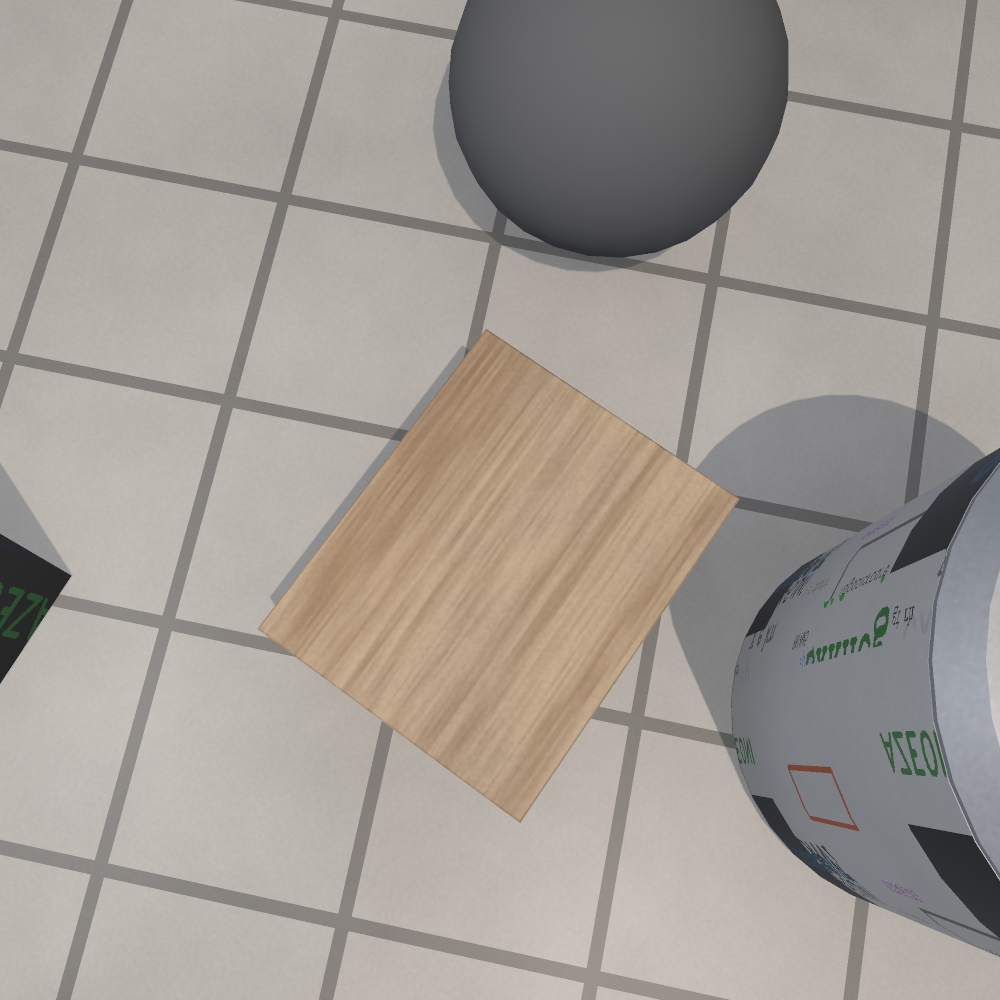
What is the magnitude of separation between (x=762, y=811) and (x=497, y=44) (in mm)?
152

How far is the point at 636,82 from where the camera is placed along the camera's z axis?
0.181 metres

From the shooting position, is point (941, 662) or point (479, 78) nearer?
point (941, 662)

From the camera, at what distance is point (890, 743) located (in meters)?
0.128

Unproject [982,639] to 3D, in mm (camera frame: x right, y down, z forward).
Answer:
(51, 15, 112)

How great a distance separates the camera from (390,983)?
0.206 meters

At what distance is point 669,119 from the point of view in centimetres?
18.4

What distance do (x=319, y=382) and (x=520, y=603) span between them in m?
0.080

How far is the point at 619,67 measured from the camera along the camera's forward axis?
0.181m

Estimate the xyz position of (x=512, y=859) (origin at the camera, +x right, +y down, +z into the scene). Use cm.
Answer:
(0.2, 7.1, 21.1)

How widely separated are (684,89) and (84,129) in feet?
0.474

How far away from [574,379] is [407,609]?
0.076m

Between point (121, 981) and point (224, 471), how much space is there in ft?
0.337

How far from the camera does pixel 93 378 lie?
0.234 meters

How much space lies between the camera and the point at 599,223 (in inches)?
7.88

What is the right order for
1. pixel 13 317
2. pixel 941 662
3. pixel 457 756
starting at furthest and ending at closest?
pixel 13 317 → pixel 457 756 → pixel 941 662

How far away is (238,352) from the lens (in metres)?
0.235

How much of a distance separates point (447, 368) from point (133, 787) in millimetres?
109

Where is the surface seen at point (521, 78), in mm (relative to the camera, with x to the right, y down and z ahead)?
(4, -74, 187)

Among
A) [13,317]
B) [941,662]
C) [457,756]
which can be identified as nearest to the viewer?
[941,662]

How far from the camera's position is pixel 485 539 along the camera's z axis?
0.605 feet

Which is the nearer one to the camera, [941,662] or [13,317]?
[941,662]

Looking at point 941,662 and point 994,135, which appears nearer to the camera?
point 941,662
